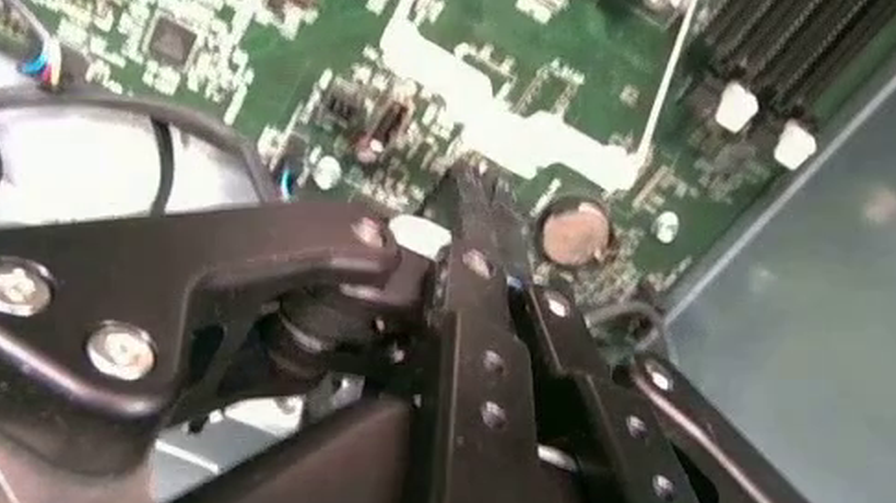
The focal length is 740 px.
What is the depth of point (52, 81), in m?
0.175
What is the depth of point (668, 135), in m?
0.203
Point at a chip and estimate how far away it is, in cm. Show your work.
Position in the image: (172, 41)
Endpoints: (151, 33), (191, 53)
Span in pixels = sqrt((191 - 151)**2 + (53 - 33)**2) = 45 px
Real span ~ 1.1 cm
Distance = focal length * real span / span in pixels = 740 * 1.1 / 45 = 18.1 cm
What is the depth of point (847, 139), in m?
0.194
